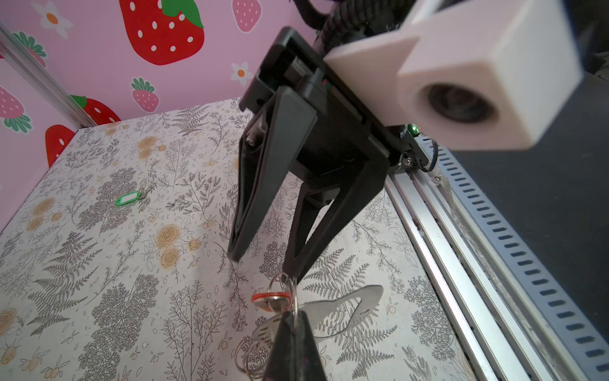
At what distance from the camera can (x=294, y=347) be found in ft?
0.234

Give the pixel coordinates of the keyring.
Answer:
[273, 301]

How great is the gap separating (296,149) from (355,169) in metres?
0.042

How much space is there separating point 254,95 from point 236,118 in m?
0.426

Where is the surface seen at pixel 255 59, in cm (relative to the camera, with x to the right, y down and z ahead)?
(-10.8, -35.4, 57.5)

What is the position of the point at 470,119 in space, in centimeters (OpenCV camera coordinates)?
(5.6, -2.4, 6.8)

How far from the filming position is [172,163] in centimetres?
45.5

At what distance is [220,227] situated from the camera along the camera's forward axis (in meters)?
0.350

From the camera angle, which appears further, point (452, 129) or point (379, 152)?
point (379, 152)

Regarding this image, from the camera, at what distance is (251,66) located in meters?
0.587

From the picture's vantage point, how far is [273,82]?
12.0 cm

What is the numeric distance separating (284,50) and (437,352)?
0.299m

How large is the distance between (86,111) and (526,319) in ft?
3.324

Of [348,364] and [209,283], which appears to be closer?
[348,364]

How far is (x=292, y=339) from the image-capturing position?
0.247 ft

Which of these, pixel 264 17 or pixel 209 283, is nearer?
pixel 209 283

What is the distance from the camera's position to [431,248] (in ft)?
0.964

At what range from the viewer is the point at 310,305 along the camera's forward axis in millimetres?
255
